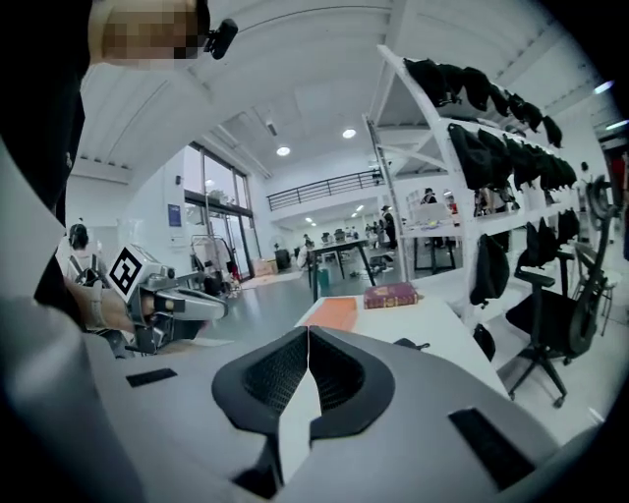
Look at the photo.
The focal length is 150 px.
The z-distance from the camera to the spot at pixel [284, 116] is 3.35 meters.
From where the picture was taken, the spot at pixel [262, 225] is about 5.57 meters away.
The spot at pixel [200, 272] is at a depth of 2.55 meters.
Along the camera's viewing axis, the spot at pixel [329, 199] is 5.53 meters out.
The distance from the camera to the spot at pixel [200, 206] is 3.07 meters.
